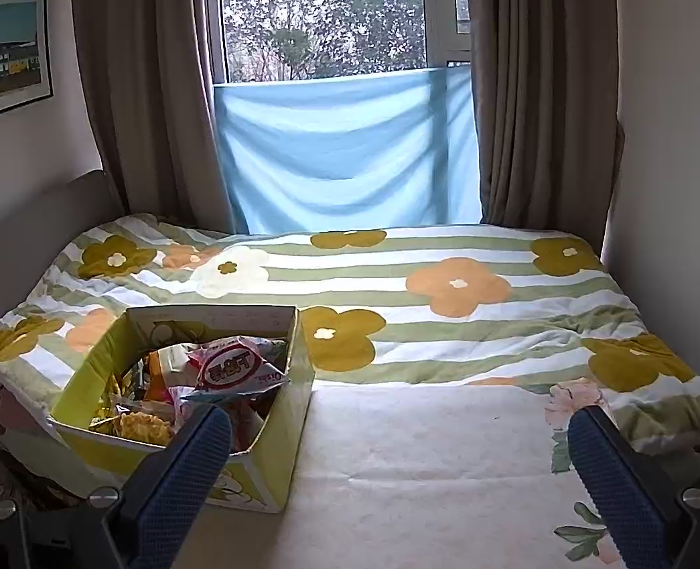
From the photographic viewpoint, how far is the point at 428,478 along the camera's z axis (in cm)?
43.7

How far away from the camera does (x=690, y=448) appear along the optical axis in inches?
22.09

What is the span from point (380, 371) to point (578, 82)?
1190 mm

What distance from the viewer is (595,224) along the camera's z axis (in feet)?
4.41

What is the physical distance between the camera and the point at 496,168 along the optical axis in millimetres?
1390

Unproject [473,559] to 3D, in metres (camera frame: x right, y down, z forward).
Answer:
(0.118, 0.279, 0.334)

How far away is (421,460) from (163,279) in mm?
1151

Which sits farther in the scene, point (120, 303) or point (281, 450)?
point (120, 303)

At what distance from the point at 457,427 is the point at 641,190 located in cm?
108.5

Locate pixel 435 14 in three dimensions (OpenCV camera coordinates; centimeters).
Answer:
(29.8, -104.3, 131.2)

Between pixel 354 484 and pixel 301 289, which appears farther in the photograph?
pixel 301 289

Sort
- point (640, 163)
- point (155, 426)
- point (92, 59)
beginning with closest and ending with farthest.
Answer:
point (155, 426)
point (640, 163)
point (92, 59)

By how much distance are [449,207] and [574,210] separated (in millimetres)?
526

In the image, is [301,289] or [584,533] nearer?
[584,533]

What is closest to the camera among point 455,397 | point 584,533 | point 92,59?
point 584,533

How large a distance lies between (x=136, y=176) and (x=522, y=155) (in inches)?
62.35

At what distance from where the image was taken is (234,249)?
1433 millimetres

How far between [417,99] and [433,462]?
1.40 m

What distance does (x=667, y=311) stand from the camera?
919mm

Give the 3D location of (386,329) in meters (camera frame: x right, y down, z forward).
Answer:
(0.089, 0.111, 1.009)

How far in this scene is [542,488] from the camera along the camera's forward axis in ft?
1.29

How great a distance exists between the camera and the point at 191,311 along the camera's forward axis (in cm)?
59.6

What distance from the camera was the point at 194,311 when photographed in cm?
59.5
